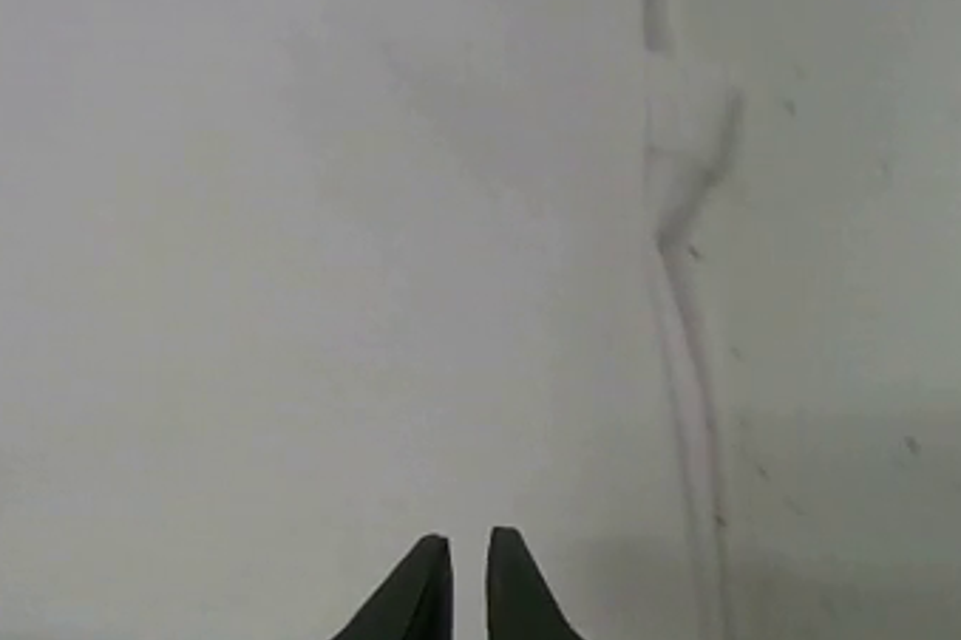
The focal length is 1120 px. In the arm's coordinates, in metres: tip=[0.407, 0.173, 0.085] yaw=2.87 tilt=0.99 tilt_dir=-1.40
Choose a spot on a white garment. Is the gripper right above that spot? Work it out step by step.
White garment: at (177, 225)
Going straight down, the gripper lands at: (663, 513)
Error right in the picture ~ -0.120 m
Error up in the picture ~ 0.061 m
Picture right, in the arm's axes = (cos(yaw), sin(yaw)) = (cos(2.87), sin(2.87)) = (-0.963, 0.268)
Picture up, in the arm's axes = (-sin(yaw), cos(yaw)) = (-0.268, -0.963)
Move = error right * picture right + error up * picture up = -0.120 * (-0.963, 0.268) + 0.061 * (-0.268, -0.963) = (0.099, -0.091) m
New position = tip + move = (0.407, 0.173) + (0.099, -0.091) = (0.506, 0.082) m
Distance to move = sqrt(0.099**2 + (-0.091)**2) = 0.134 m
Lined up (within 0.02 m)? 0.134 >= 0.02, so no
